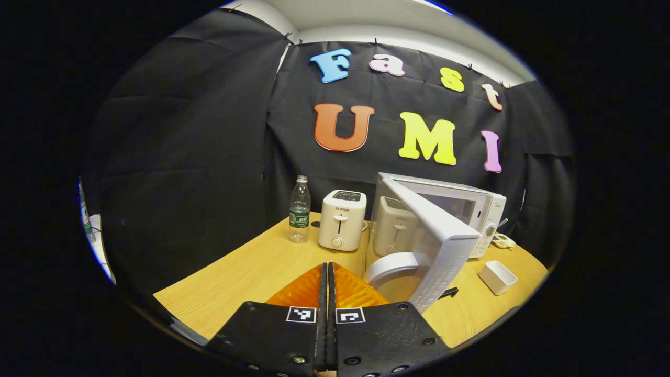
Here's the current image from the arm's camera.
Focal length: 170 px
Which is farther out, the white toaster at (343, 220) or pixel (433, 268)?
white toaster at (343, 220)
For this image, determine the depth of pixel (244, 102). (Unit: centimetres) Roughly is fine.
60
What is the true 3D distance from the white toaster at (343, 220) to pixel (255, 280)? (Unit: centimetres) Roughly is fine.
27
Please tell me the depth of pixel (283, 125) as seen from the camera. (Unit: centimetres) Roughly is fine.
79
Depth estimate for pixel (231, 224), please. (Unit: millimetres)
671
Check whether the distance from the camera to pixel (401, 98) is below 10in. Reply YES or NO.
NO
